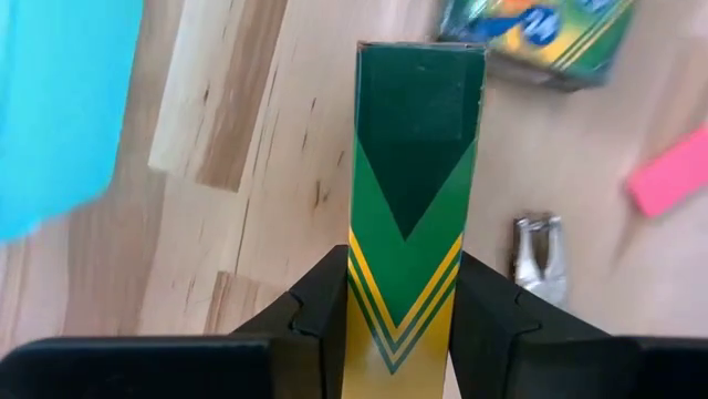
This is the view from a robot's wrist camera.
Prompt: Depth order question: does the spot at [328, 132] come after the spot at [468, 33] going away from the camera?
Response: yep

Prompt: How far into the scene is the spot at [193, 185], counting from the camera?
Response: 16.8cm

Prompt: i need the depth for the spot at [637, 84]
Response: 17.0cm

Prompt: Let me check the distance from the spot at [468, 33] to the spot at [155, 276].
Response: 17.7cm

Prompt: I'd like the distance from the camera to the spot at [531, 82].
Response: 16.7cm

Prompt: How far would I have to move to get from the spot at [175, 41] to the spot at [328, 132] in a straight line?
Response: 7.9cm

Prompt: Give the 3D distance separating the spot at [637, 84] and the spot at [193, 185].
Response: 21.7cm

